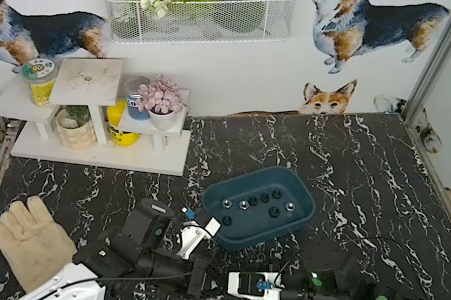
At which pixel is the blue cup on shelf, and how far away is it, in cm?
(132, 84), 98.5 cm
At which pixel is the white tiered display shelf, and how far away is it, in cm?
(87, 122), 110.8 cm
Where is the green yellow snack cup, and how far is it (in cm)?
(40, 73), 99.5 cm
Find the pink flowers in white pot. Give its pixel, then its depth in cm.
(161, 98), 91.5 cm
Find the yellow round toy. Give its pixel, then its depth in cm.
(115, 112), 106.5 cm
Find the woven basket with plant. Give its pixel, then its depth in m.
(76, 130), 1.106 m
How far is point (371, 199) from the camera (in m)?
1.066
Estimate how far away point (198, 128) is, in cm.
122.4
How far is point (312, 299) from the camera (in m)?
0.644
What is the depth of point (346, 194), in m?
1.072
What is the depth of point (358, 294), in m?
0.604
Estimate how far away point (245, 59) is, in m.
1.133
